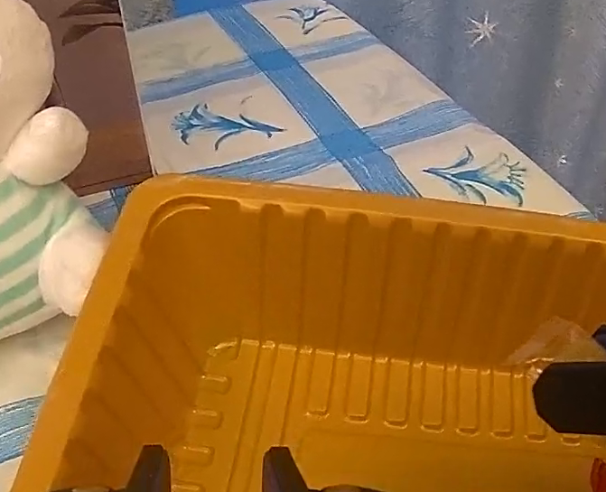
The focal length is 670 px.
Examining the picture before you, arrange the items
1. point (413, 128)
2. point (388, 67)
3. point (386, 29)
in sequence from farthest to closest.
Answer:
1. point (386, 29)
2. point (388, 67)
3. point (413, 128)

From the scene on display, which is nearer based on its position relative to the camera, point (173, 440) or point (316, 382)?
point (173, 440)

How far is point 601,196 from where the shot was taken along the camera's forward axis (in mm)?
801

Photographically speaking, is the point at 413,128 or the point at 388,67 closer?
the point at 413,128

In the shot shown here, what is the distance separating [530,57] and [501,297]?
430 mm

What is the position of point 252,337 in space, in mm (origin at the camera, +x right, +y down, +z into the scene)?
(-21, 37, 276)

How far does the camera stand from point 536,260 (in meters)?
0.240

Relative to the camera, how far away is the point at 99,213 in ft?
1.125

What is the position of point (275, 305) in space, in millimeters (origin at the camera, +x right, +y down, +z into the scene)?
(-11, 23, 266)

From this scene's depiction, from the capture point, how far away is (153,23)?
1.686ft

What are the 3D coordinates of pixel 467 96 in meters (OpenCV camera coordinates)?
(0.164, -0.148, 0.644)

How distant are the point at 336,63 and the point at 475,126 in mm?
111

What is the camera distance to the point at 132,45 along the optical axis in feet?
1.567

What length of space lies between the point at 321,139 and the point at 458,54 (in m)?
0.286

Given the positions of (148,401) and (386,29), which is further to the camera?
(386,29)

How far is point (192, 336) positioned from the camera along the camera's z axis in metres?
0.260

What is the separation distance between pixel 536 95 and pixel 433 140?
296 millimetres

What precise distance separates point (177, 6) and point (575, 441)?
1.430 feet

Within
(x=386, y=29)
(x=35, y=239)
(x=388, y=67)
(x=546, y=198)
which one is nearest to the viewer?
(x=35, y=239)

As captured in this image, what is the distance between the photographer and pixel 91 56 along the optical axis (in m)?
0.301

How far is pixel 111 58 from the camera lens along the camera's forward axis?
0.305m

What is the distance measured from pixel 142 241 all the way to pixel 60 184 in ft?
0.180

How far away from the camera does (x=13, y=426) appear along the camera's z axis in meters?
0.249
